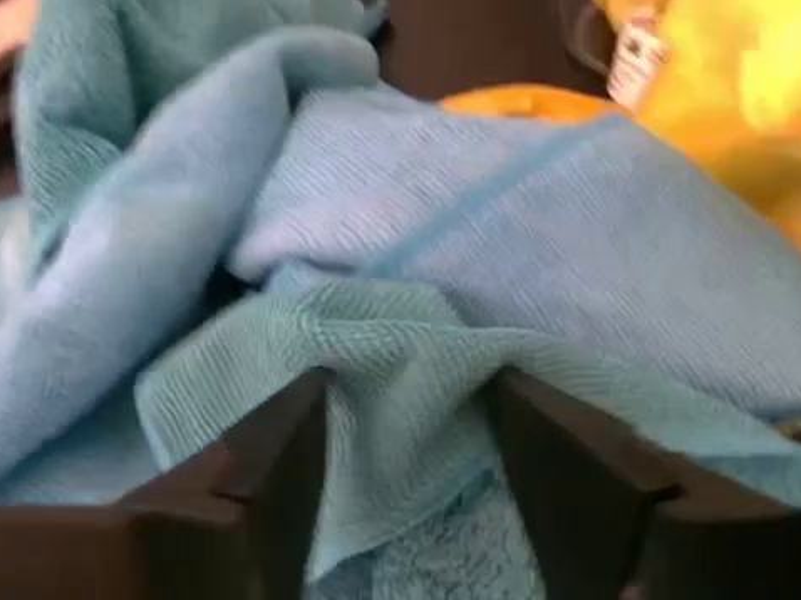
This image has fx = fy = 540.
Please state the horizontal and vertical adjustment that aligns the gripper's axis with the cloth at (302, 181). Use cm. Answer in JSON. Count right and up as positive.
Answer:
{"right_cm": -3.0, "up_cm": 3.4}
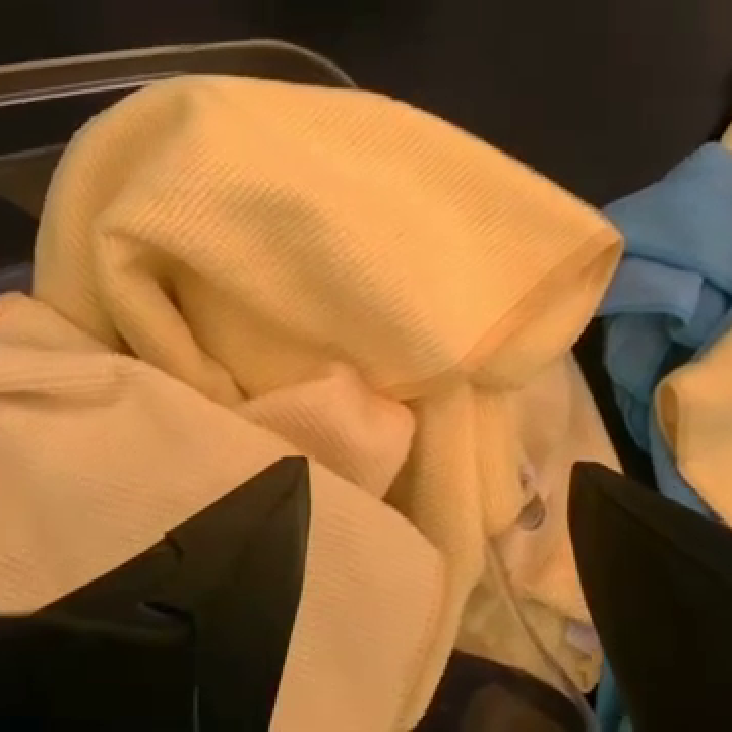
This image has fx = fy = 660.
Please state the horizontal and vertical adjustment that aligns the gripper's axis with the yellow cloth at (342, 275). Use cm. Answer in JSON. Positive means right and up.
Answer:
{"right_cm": -2.2, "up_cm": 1.7}
